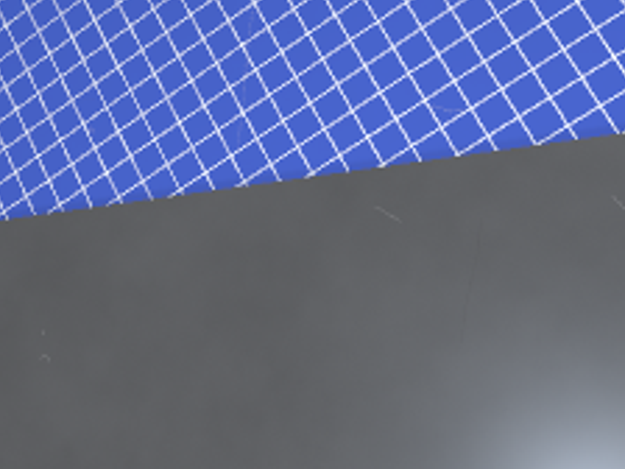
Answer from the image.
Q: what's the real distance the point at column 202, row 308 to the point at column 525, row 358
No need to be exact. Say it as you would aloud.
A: fifteen centimetres
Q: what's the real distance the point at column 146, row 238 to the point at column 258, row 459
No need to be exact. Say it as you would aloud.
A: twelve centimetres
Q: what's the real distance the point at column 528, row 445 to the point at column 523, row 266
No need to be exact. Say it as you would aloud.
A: seven centimetres
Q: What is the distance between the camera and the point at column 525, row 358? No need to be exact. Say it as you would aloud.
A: thirty-three centimetres
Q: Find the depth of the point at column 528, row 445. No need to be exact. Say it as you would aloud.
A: thirty-two centimetres
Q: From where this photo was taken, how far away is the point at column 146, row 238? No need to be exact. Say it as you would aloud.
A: forty centimetres
